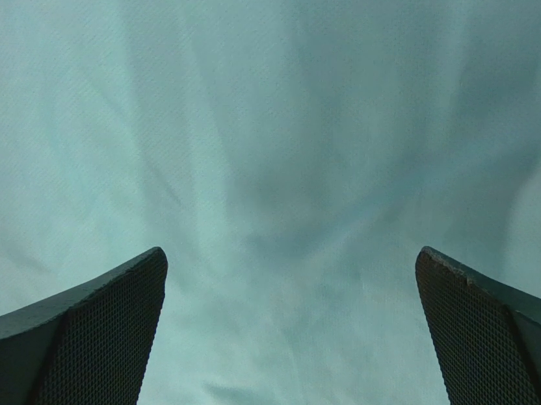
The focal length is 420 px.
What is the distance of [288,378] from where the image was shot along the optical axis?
0.681 feet

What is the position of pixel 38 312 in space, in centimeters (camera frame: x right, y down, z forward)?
(-5.0, 2.4, 9.2)

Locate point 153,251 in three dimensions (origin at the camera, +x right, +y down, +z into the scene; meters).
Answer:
(-0.038, 0.016, 0.141)

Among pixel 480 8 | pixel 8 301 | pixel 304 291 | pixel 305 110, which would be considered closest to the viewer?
pixel 480 8

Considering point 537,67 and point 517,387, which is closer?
point 517,387

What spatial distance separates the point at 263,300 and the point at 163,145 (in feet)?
0.274

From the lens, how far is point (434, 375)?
182mm

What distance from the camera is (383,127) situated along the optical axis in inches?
6.10

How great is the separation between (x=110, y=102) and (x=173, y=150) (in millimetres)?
35

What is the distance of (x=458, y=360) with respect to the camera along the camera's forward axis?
10.9 cm

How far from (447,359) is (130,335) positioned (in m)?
0.090

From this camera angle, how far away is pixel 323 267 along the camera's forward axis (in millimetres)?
182

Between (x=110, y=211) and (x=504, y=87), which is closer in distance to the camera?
(x=504, y=87)

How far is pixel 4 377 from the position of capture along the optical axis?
70 millimetres

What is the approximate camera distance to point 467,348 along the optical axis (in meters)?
0.103

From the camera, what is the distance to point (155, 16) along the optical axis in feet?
0.551

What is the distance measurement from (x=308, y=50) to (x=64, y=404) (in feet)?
0.430

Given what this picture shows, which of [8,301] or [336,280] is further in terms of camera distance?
[8,301]

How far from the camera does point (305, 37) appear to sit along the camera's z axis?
0.503ft

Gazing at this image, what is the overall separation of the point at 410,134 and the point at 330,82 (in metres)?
0.035

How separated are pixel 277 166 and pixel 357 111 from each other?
0.039 meters

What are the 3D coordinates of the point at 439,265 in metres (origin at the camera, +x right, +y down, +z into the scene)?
(0.052, 0.019, 0.124)

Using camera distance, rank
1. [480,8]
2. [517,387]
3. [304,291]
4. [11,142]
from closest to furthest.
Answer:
[517,387] → [480,8] → [304,291] → [11,142]
